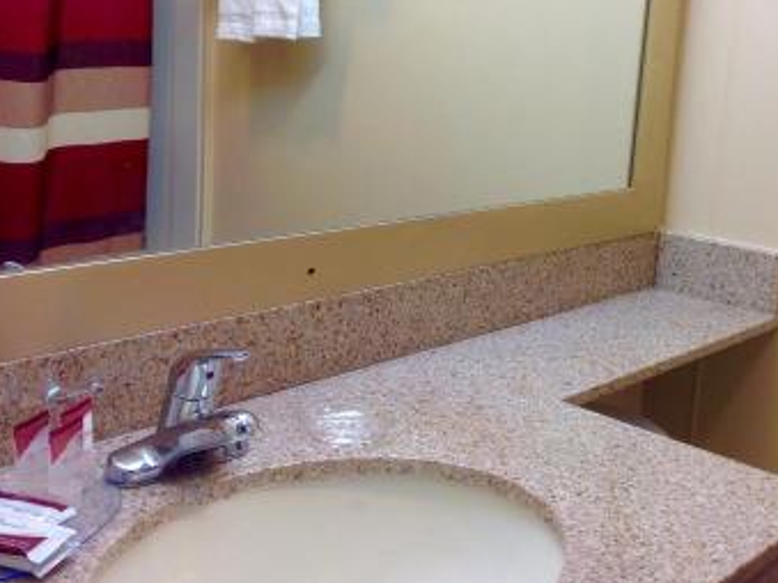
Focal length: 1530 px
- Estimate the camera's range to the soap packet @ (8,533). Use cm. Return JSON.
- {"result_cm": 113.2}
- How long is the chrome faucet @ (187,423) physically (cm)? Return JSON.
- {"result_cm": 15.5}
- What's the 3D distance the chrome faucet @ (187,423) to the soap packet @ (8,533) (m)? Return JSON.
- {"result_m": 0.190}
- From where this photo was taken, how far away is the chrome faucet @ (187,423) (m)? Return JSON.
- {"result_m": 1.278}
